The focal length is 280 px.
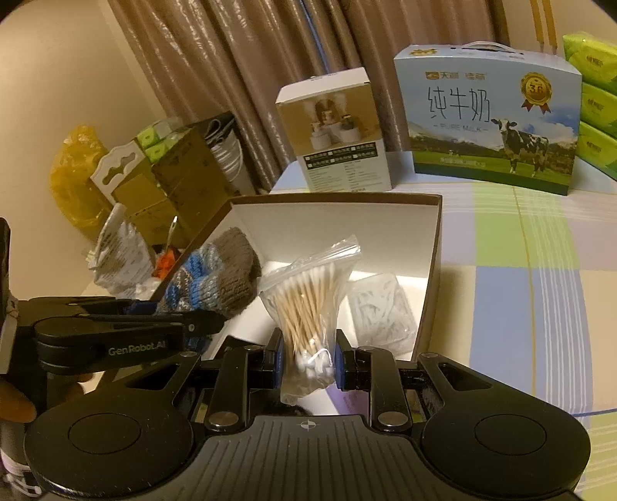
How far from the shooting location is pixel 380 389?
2.75 inches

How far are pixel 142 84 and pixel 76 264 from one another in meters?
1.133

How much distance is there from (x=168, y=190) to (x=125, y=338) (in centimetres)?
94.4

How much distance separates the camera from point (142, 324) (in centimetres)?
13.6

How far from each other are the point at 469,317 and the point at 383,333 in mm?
96

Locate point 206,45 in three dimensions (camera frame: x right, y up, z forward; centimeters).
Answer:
(-49.5, 108.0, 104.3)

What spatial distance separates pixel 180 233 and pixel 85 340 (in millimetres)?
999

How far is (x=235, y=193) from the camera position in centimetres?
135.8

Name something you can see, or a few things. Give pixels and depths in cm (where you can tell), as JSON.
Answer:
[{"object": "small clear packet", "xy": [380, 308]}, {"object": "checked tablecloth", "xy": [540, 293], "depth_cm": 24.3}, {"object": "box", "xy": [432, 278], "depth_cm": 18.5}, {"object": "hat", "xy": [220, 278], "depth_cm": 19.3}]

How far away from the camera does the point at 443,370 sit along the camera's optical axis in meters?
0.079

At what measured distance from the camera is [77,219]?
1.053 metres

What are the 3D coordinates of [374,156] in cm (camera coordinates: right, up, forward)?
(9.9, 16.2, 39.6)

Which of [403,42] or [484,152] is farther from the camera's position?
[403,42]

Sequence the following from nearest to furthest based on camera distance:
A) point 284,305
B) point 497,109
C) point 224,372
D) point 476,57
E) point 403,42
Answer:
1. point 224,372
2. point 284,305
3. point 476,57
4. point 497,109
5. point 403,42

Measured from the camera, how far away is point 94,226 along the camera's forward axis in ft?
3.631

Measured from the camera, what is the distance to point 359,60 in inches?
39.68

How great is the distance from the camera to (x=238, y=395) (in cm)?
6.6
